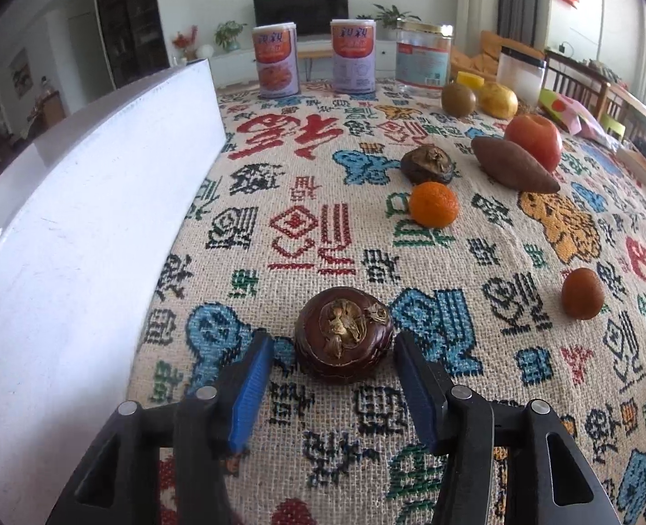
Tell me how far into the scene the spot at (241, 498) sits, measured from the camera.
approximately 0.081 m

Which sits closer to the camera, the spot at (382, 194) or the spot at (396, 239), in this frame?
the spot at (396, 239)

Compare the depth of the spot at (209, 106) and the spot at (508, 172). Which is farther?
the spot at (209, 106)

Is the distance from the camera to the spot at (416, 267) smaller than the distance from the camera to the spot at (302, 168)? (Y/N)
Y

